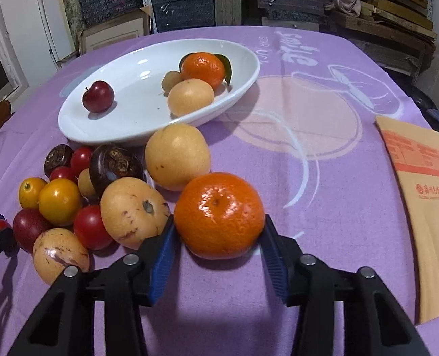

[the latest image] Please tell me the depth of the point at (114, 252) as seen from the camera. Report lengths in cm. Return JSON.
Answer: {"estimate_cm": 12.6}
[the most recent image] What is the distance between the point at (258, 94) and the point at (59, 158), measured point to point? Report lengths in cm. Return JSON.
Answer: {"estimate_cm": 22.9}
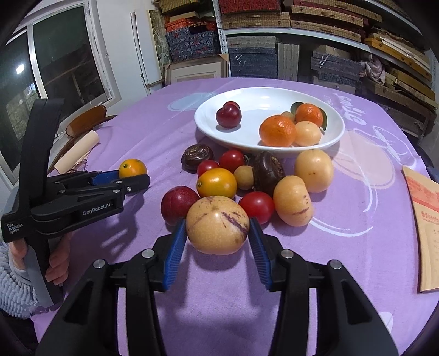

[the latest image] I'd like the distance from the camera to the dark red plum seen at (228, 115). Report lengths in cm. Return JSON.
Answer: {"estimate_cm": 24.6}
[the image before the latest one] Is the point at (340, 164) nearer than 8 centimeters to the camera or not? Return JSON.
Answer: {"estimate": false}
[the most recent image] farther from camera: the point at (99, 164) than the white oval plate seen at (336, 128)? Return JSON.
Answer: {"estimate": true}
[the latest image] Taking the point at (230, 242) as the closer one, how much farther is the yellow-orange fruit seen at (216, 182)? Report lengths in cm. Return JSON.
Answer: {"estimate_cm": 4.8}
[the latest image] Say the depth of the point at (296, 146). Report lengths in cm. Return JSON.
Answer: {"estimate_cm": 21.3}
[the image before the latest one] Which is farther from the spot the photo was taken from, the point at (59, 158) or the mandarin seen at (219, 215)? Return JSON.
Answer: {"estimate": "point at (59, 158)"}
